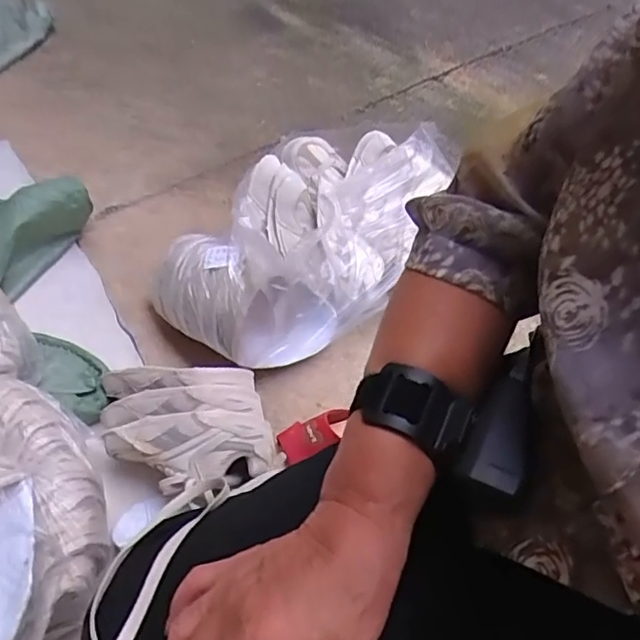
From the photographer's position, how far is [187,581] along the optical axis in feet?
1.00

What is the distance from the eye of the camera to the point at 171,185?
4.141 ft

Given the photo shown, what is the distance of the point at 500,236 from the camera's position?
0.30m

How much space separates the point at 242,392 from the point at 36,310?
0.52 m

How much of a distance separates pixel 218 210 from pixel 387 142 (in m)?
0.39

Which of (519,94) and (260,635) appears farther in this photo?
(519,94)

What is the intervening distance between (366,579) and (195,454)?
463 millimetres

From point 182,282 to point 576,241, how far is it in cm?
65.8

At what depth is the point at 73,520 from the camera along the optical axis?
1.977 ft

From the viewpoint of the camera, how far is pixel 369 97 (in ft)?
4.95

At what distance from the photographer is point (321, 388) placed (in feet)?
3.09

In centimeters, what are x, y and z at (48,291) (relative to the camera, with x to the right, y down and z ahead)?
(-49.0, -5.1, 103.8)

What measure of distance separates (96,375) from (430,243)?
2.283 feet

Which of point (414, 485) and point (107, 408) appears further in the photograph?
point (107, 408)

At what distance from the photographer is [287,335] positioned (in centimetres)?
85.1

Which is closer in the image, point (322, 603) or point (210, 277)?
point (322, 603)

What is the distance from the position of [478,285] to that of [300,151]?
0.82 meters

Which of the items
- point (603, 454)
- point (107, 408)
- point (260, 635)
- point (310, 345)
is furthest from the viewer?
point (310, 345)

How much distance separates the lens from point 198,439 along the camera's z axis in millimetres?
696

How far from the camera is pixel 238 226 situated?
798mm

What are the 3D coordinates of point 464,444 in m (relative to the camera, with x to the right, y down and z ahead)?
(0.072, 0.062, 0.287)

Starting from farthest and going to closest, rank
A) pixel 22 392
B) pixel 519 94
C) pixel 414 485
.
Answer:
pixel 519 94, pixel 22 392, pixel 414 485

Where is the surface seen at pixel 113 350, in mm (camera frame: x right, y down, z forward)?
(-402, 59, 1119)
